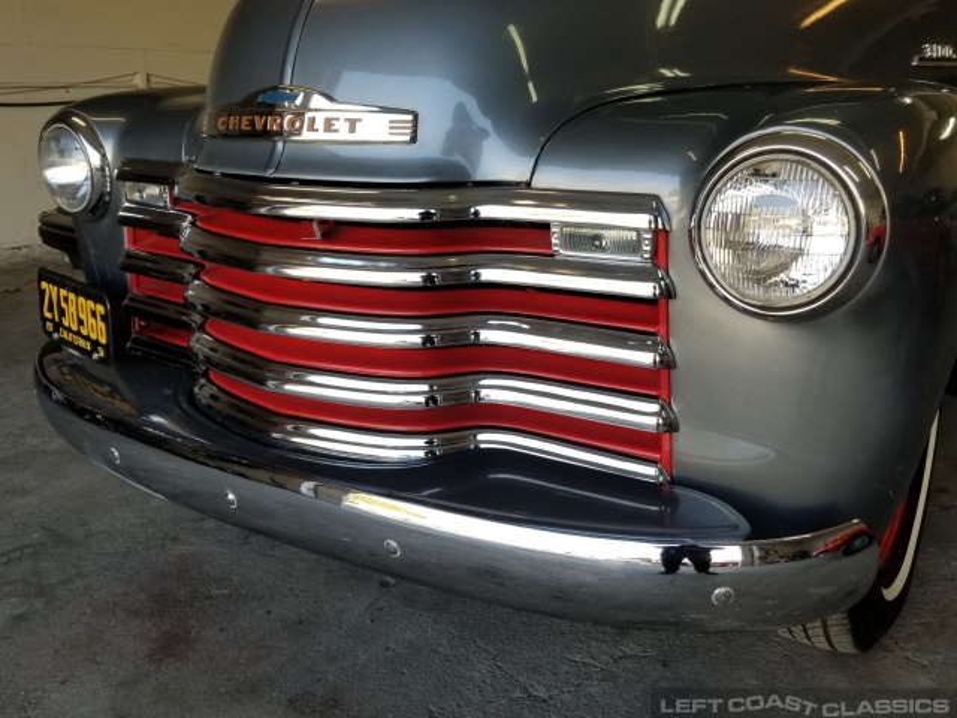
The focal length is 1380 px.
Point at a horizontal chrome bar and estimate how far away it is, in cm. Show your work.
Position in the image: (465, 537)
Endpoints: (41, 406), (860, 597)
Size in the image = √((860 − 41)² + (597 − 406)²) = 841 px
Physical size ≈ 126.1 cm
Depth = focal length × physical size ÷ size in the image = 1380 × 126.1 ÷ 841 = 206.9 cm
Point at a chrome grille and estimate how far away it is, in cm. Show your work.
Position in the image: (411, 322)
Endpoints: (124, 268), (672, 362)
Size in the image = √((672 − 124)² + (362 − 268)²) = 556 px
Physical size ≈ 89.6 cm
Depth = focal length × physical size ÷ size in the image = 1380 × 89.6 ÷ 556 = 222.4 cm
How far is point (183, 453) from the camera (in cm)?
233.5
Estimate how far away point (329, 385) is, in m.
2.289
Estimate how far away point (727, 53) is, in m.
2.381
